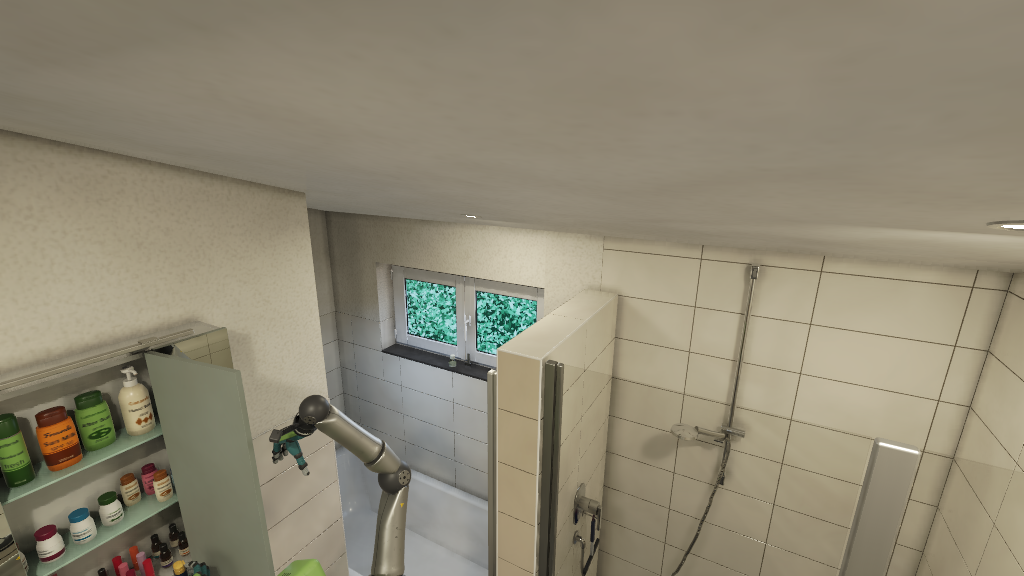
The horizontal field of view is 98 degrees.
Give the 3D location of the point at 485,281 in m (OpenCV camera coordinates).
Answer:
(-0.145, -0.035, 2.453)

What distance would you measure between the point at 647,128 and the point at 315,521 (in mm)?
2111

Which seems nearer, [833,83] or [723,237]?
[833,83]

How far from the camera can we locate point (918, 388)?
154.5cm

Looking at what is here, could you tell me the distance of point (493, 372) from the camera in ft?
4.767

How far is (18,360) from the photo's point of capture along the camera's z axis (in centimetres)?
105.9

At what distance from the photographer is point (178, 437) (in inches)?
46.84

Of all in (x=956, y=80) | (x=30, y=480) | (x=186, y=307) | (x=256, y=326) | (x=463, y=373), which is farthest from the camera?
(x=463, y=373)

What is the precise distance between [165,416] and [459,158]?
1.109 m

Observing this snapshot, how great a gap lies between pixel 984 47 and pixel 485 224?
1998 mm

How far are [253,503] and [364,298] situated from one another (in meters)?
1.744

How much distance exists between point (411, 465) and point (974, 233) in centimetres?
291.2

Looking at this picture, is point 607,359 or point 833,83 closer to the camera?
point 833,83

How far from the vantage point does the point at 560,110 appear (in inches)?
16.29

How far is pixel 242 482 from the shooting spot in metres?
1.143

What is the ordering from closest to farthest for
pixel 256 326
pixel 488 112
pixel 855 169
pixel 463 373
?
1. pixel 488 112
2. pixel 855 169
3. pixel 256 326
4. pixel 463 373

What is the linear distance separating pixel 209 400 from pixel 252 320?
1.633 ft

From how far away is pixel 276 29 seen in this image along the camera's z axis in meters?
0.318

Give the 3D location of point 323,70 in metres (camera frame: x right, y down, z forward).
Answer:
(-0.162, -0.187, 0.387)

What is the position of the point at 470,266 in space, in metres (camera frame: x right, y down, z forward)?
(-0.217, -0.112, 2.350)

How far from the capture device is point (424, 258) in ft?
8.169

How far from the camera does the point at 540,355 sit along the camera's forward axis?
135.2 cm

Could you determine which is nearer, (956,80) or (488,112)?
(956,80)
